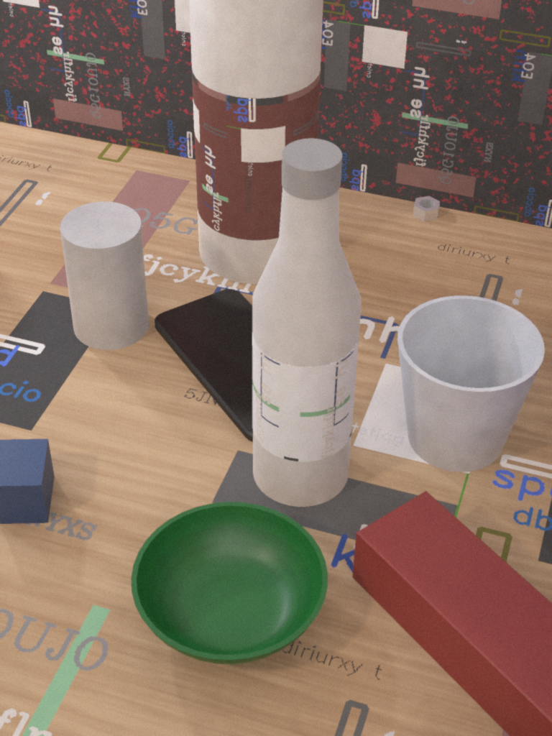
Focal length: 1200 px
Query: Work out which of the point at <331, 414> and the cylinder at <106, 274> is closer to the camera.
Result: the point at <331, 414>
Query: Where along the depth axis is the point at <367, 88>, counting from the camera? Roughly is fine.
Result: 1113 mm
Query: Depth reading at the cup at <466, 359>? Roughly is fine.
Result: 775 mm
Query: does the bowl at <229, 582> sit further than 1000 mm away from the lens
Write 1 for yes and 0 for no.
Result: 0
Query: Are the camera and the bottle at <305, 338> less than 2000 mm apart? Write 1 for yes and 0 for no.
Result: 1
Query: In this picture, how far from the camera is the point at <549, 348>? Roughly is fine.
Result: 841 mm
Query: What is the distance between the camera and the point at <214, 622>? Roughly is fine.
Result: 662 mm
